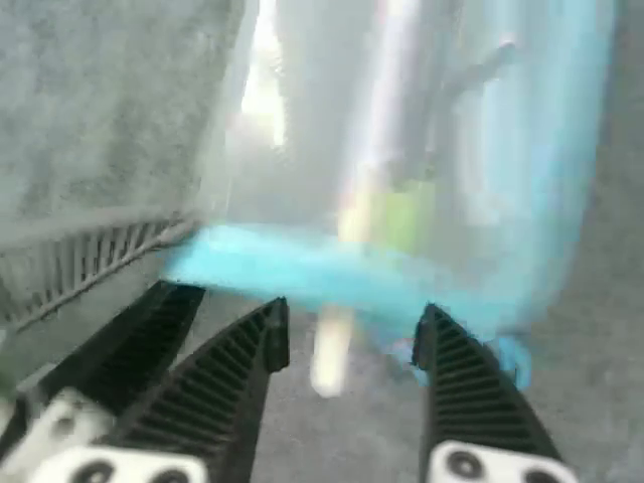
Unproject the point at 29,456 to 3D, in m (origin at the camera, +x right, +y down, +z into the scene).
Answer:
(-0.074, 0.052, 0.110)

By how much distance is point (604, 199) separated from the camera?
224 millimetres

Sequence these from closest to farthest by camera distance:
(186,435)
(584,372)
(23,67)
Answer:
1. (186,435)
2. (23,67)
3. (584,372)

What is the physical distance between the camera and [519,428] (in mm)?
85

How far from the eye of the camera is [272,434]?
256 millimetres

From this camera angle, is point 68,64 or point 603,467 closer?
point 68,64

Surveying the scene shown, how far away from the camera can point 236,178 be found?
0.217 metres

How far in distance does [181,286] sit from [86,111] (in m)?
0.104

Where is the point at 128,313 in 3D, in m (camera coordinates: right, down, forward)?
(-0.067, 0.024, 0.149)

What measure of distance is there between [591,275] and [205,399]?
0.215 m

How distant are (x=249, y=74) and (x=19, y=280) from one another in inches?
4.98

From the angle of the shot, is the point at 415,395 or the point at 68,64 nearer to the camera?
the point at 68,64

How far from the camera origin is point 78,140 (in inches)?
8.25

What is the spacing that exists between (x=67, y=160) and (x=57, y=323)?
0.085 metres

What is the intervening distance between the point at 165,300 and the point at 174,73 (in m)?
0.106

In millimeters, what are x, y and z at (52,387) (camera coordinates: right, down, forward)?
(-77, 40, 125)

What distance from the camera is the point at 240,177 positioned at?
21.7 cm

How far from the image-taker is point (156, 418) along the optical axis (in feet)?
0.275

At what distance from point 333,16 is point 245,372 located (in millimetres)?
164

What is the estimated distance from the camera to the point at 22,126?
0.207 meters

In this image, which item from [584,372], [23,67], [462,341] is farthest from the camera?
[584,372]

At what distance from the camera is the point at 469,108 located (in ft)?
0.707

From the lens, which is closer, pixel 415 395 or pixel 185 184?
pixel 185 184
